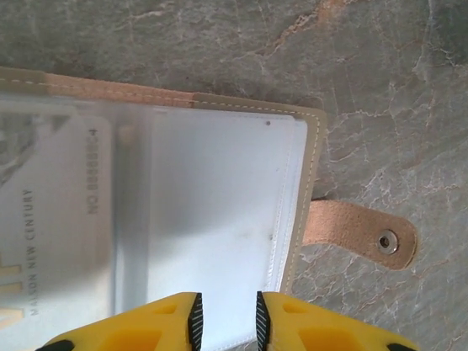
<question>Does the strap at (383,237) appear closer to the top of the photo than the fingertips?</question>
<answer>Yes</answer>
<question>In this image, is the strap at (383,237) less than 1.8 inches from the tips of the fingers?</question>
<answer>No</answer>
